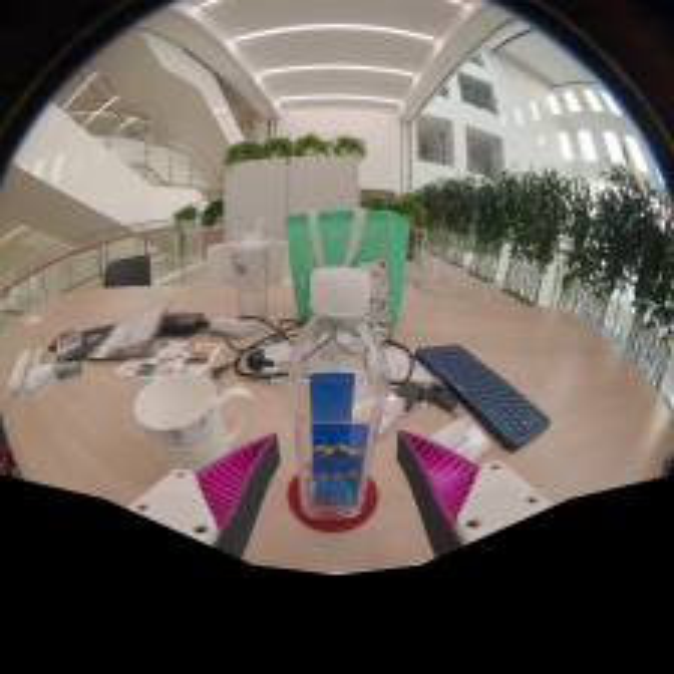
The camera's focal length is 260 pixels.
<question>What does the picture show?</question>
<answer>A gripper's two jaws reach towards a clear plastic bottle on a cluttered wooden table in a bright, plant-lined atrium.</answer>
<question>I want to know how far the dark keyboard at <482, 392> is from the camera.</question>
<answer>~0.369 meters</answer>
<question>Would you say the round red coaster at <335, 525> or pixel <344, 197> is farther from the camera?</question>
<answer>Pixel <344, 197></answer>
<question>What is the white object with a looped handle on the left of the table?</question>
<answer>A mug</answer>
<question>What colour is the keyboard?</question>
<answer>Dark blue</answer>
